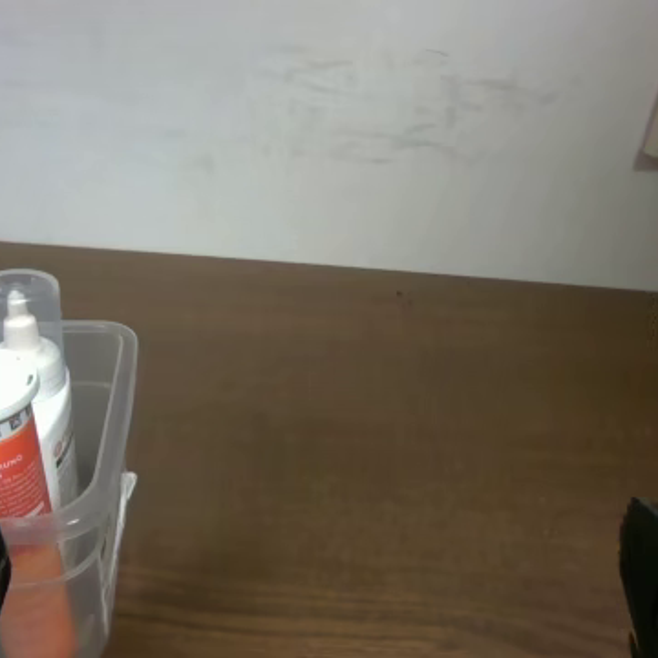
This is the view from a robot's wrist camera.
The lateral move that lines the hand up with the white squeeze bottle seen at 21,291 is 101 millimetres left.
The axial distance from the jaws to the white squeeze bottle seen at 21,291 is 133 millimetres.
